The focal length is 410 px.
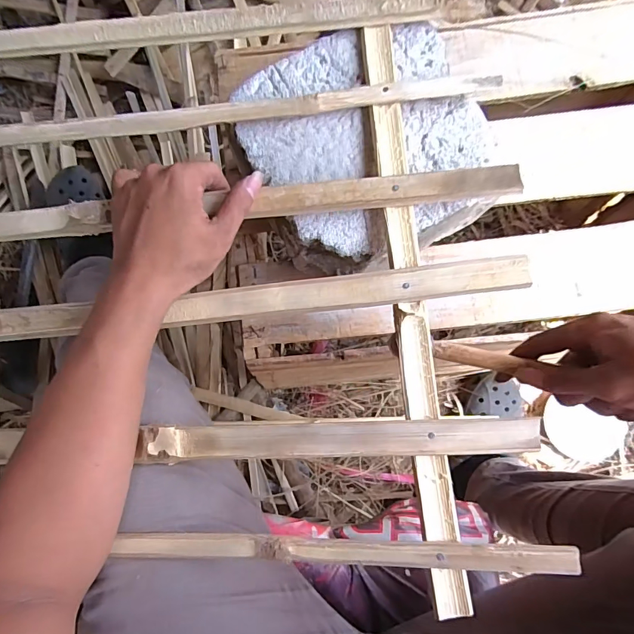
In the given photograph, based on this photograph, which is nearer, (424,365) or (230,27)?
(424,365)

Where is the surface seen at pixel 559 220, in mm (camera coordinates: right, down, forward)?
(424, -159, 827)

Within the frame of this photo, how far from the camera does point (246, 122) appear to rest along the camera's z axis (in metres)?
0.38

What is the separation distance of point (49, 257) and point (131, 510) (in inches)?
24.54

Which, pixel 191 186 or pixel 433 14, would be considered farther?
pixel 433 14

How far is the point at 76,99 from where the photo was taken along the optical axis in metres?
0.81

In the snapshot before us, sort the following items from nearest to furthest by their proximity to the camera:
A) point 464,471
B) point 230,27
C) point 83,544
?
point 83,544
point 230,27
point 464,471

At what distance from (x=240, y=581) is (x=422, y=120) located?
1.377 ft

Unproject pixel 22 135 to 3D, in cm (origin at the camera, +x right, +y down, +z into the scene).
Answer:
(-25.1, -14.9, 34.6)

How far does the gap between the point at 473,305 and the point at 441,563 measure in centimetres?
26.1

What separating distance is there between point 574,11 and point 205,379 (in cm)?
66.7

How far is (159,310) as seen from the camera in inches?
11.62

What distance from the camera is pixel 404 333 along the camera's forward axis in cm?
32.6

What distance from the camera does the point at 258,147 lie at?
1.242ft

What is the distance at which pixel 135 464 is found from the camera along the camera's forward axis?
29.1 centimetres

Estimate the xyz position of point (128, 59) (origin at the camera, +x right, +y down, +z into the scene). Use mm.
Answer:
(-347, -450, 781)

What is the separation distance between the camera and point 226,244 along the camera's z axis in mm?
322

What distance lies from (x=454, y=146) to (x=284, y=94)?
0.15 metres

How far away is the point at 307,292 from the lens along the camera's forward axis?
1.082ft

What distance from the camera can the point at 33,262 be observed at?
72.1 cm

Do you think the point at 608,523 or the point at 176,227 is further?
the point at 608,523

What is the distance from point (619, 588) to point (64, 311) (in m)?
0.49

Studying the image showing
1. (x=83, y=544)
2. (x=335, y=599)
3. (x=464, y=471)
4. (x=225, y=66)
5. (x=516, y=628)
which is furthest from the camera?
(x=464, y=471)
